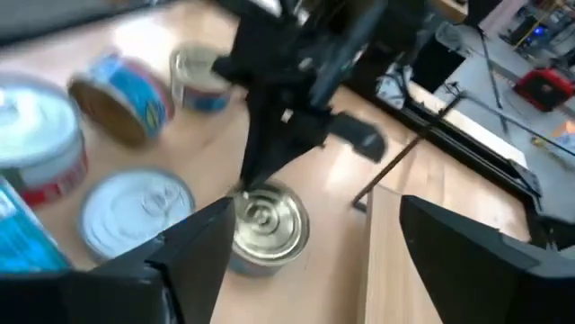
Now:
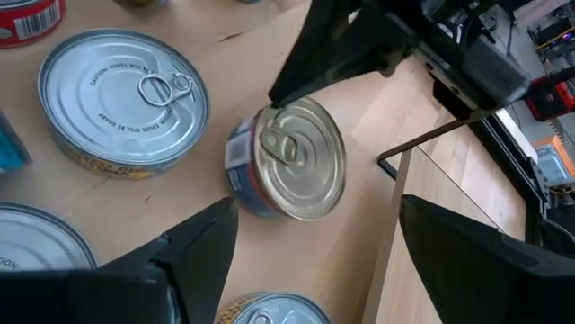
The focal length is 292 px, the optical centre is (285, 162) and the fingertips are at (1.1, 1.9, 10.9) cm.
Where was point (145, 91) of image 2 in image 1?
[147, 205]
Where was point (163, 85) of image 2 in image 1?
[160, 197]
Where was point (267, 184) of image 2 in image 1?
[241, 248]
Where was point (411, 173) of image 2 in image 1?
[376, 208]
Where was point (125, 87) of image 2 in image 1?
[133, 207]
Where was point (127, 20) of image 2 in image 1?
[130, 157]
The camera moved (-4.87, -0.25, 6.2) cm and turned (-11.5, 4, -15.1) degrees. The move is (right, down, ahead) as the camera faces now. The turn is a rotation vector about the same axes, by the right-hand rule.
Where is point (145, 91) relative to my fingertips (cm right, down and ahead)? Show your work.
Same point in image 1: (147, 205)
Lens distortion: small
Corrected for the turn = (147, 205) rotated by (11.5, -4, 15.1) degrees = (122, 106)
Disparity in x = 122 - 145 = -23 px
Pixels from centre = 122 - 285 = -163 px
Depth = (focal length · move right - pixels from centre · move ahead) / disparity = (292 · (-4.87) - (-163) · 6.2) / (-23) = (-1422.04 - (-1010.6)) / (-23) = -411.44 / (-23) = 17.9 cm
Right of the camera = (x - centre x) · depth / focal length = (145 - 285) · 17.9 / 292 = -8.6 cm
Down from the camera = (y - centre y) · depth / focal length = (91 - 162) · 17.9 / 292 = -4.4 cm
Offset = (right, down, depth) - fingertips = (-8.6, -4.4, 17.9) - (1.1, 1.9, 10.9) = (-9.7, -6.3, 7.0) cm
Between the fingers? no
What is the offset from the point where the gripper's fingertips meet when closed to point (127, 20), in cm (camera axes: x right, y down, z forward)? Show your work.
Same point in image 1: (130, 157)
Lens distortion: small
Corrected for the turn = (130, 157) rotated by (11.5, -4, 15.1) degrees = (112, 50)
Disparity in y = 50 - 20 = 30 px
Pixels from centre = 50 - 162 = -112 px
Depth = (focal length · move down - pixels from centre · move ahead) / disparity = (292 · (-0.25) - (-112) · 6.2) / 30 = (-73 - (-694.4)) / 30 = 621.4 / 30 = 20.7 cm
Right of the camera ≈ -11.4 cm
Down from the camera ≈ -10.2 cm
Offset = (right, down, depth) - fingertips = (-11.4, -10.2, 20.7) - (1.1, 1.9, 10.9) = (-12.5, -12.1, 9.8) cm
Between the fingers? no
